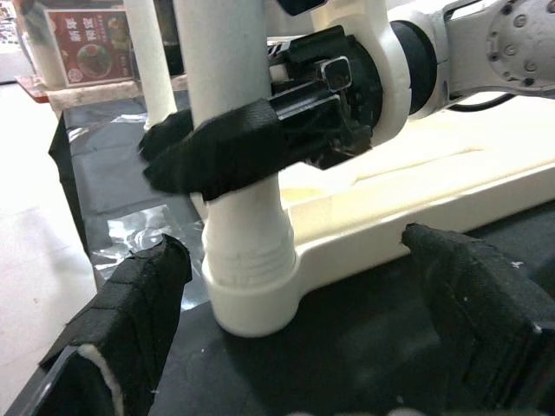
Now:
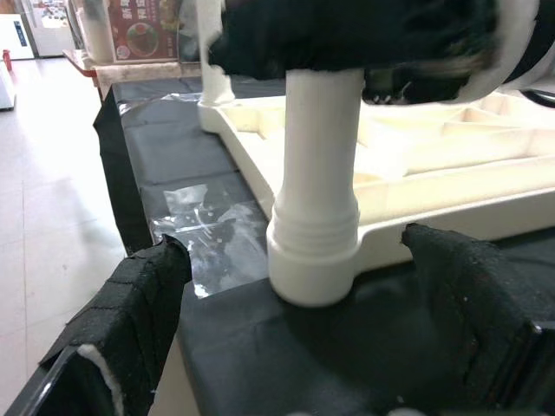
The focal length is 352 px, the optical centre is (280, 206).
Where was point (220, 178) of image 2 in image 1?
[167, 201]
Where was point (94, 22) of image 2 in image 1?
[42, 47]
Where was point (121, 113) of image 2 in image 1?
[71, 140]
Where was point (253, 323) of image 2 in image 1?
[189, 352]
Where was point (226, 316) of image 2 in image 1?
hidden
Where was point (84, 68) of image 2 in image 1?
[37, 94]
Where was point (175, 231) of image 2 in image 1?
[116, 262]
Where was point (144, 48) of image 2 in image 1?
[97, 69]
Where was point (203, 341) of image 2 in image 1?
hidden
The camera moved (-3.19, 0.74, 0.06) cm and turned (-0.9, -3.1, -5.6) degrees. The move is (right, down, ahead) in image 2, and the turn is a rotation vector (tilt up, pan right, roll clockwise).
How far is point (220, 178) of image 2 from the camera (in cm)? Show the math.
Same point in image 1: (167, 201)
Lens distortion: small
Corrected for the turn = (167, 201) rotated by (0.9, 3.1, 5.6) degrees = (189, 186)
Parallax in x = 189 - 220 = -31 px
Pixels from centre = 189 - 280 = -91 px
Depth = (focal length * move right - pixels from centre * move ahead) / parallax = (352 * (-3.19) - (-91) * 0.06) / (-31) = (-1122.88 - (-5.46)) / (-31) = -1117.42 / (-31) = 36.0 cm
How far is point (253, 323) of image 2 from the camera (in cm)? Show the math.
Same point in image 1: (189, 352)
Lens distortion: small
Corrected for the turn = (189, 352) rotated by (0.9, 3.1, 5.6) degrees = (196, 335)
Parallax in x = 196 - 253 = -57 px
Pixels from centre = 196 - 280 = -84 px
Depth = (focal length * move right - pixels from centre * move ahead) / parallax = (352 * (-3.19) - (-84) * 0.06) / (-57) = (-1122.88 - (-5.04)) / (-57) = -1117.84 / (-57) = 19.6 cm
